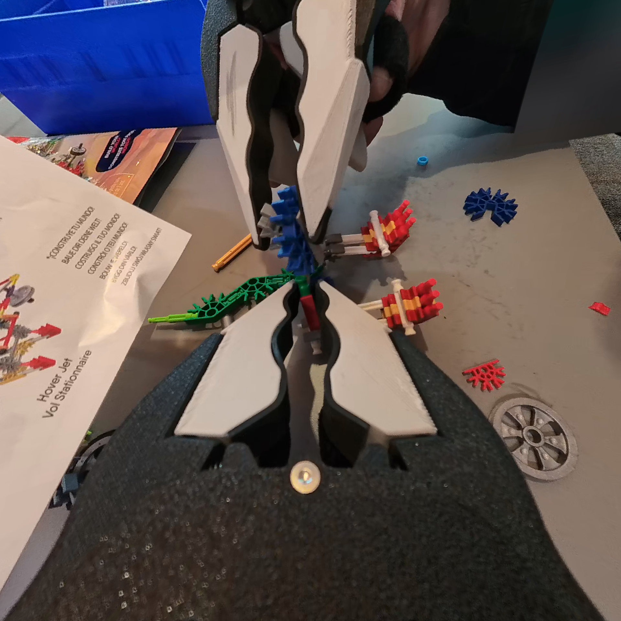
Query: How far is the blue toothed connector near <290, 232> from me, looking through this camera, in centimeters? Tell me briefly.
Result: Approximately 11.0 cm.
Query: Estimate the distance from the camera to the red plastic rod near <308, 309>. Measure in centimeters. Tell me briefly.
Result: About 14.0 cm.
Query: Depth of the spot at pixel <399, 400> from the viewer, in centimeters? Tell me briefly.
Result: About 7.1 cm from the camera.
Query: Checking: how far is the spot at pixel <283, 395> from my camera right now, in centimeters? Tell me briefly.
Result: It's roughly 7.2 cm from the lens.
Query: How far does the camera sit from the spot at pixel <5, 205>, in centimeters? Tell me briefly.
Result: I'd estimate 8.6 cm.
Query: Would you say the spot at pixel <171, 349> or the spot at pixel <516, 411> is farther from the camera? Tell me briefly.
Result: The spot at pixel <171, 349>, it's more distant.
Query: Any idea how far the spot at pixel <399, 400> is from the red plastic rod near <308, 309>, in centimeters? Tell me briefly.
Result: They're about 7.8 cm apart.
